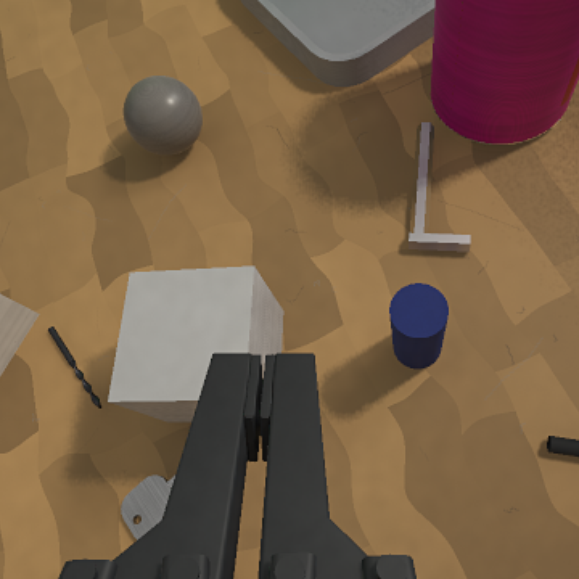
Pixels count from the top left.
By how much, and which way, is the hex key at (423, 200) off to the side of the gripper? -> Right 6.9 cm.
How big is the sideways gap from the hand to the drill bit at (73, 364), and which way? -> Left 11.0 cm.
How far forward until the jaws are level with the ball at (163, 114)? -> 18.7 cm.
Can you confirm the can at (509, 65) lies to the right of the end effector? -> Yes.
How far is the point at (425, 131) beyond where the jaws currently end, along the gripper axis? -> 18.3 cm.
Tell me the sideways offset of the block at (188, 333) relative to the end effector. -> Left 3.7 cm.
